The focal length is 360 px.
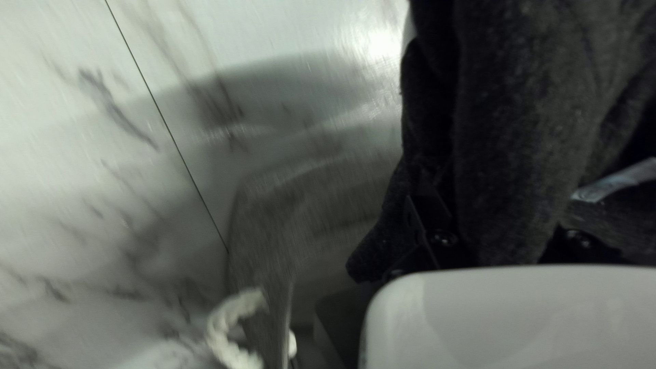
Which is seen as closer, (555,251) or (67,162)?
(555,251)

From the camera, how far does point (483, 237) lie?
0.095 meters

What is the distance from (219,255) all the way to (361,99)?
0.198 meters

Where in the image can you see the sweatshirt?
(512,137)

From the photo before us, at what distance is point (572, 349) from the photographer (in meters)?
0.062

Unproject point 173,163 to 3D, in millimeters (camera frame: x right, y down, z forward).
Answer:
(-111, -18, 276)

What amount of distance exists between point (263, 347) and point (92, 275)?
0.151 m

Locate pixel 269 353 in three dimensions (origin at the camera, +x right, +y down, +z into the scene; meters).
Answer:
(-0.036, 0.124, 0.268)

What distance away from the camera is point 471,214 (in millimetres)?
96

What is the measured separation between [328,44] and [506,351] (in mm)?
268

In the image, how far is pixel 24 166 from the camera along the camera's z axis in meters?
0.230

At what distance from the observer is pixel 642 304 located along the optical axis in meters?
0.070

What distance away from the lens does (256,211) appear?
0.294 metres

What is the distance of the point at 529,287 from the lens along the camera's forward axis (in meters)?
0.074

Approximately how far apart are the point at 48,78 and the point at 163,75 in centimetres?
6.4

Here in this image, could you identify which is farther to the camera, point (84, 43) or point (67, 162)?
point (67, 162)

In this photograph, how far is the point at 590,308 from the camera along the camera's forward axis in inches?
2.73

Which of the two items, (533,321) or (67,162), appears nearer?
(533,321)
